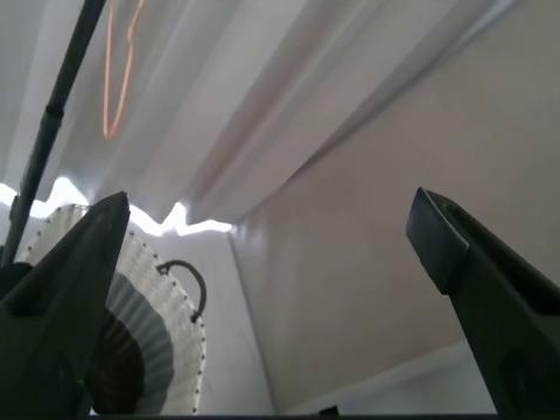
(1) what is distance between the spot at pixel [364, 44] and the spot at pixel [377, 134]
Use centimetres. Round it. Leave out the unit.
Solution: 34
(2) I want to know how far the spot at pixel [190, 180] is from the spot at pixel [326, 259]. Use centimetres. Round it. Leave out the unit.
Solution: 56
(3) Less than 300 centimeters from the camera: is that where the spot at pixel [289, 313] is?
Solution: Yep.
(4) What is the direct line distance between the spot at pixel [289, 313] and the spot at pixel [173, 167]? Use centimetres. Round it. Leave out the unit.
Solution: 67
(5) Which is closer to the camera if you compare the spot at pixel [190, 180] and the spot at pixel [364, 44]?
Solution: spot at pixel [364, 44]
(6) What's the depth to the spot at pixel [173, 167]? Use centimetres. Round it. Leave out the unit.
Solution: 127
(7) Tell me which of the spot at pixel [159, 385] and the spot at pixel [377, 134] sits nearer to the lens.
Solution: spot at pixel [159, 385]
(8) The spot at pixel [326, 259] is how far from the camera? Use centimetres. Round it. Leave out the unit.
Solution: 135
